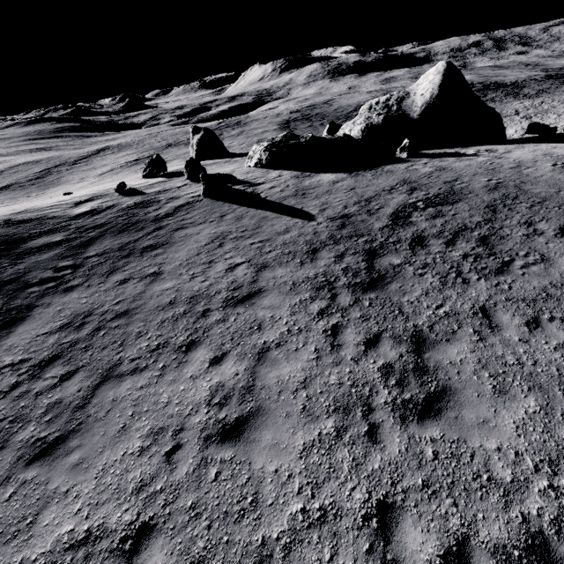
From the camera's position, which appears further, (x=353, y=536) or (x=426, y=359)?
(x=426, y=359)

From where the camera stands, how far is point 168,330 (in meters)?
8.60

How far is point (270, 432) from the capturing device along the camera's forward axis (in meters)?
5.92

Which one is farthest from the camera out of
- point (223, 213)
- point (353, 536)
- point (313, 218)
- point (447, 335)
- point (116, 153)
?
point (116, 153)

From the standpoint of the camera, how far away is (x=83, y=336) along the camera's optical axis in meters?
8.80

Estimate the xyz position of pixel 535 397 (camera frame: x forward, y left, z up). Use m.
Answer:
(5.82, -5.23, -2.38)

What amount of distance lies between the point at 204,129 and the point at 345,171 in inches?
1144

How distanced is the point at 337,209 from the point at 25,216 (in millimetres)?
18147

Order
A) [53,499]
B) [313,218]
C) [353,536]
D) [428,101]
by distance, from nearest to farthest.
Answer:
1. [353,536]
2. [53,499]
3. [313,218]
4. [428,101]

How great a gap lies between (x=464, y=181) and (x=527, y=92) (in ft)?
220

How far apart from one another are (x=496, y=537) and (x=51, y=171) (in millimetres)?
75166

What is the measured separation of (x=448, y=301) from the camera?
323 inches

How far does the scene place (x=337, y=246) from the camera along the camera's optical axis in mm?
11211

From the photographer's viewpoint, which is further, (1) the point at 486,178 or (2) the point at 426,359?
(1) the point at 486,178

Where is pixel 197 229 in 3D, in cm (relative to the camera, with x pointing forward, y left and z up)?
(1359, 406, 253)

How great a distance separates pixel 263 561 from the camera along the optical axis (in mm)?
4383

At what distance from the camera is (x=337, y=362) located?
7.06 metres

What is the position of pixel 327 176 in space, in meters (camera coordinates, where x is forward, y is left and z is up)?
(18.14, -2.92, 6.77)

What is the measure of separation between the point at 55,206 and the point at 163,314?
1590 cm

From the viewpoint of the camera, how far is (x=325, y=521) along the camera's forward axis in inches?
184

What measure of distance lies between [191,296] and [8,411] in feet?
17.5

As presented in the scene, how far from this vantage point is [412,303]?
8.32m

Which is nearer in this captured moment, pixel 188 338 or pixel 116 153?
pixel 188 338
